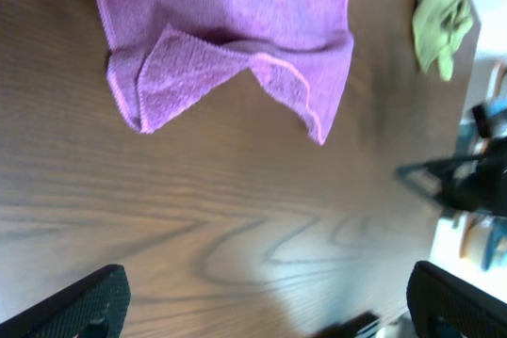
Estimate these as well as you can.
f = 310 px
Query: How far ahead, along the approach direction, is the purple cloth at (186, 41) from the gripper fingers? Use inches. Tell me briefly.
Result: 5.3 inches more.
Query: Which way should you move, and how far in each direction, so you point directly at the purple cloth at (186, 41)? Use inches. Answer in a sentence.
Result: You'd go 1.9 inches to the left and 2.4 inches up.
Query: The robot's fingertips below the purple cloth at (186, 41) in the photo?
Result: Yes.
